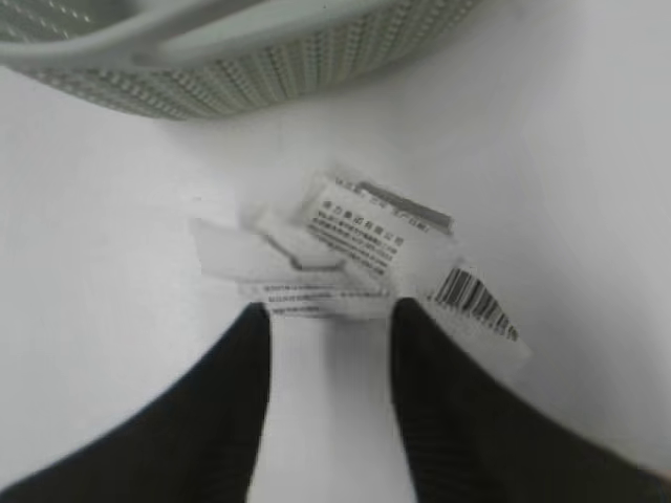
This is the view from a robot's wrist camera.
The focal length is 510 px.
### Along the approach axis, how far is the pale green basket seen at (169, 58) ahead of the jaws?
Counting only the direction the gripper points, the pale green basket is ahead of the jaw tips by 0.4 inches.

### left/right + up/down from the gripper's centerline to the pale green basket
To line the gripper up with the pale green basket, it should move 1.3 inches to the left and 2.4 inches up.

